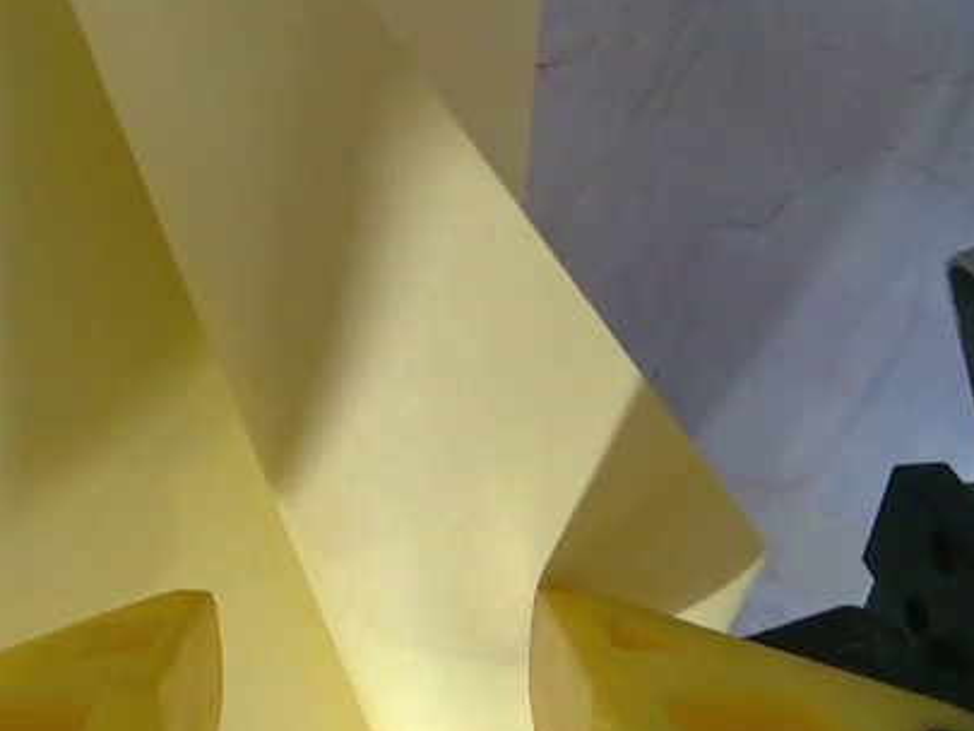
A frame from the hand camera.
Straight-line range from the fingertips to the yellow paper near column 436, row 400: 0.029 m.
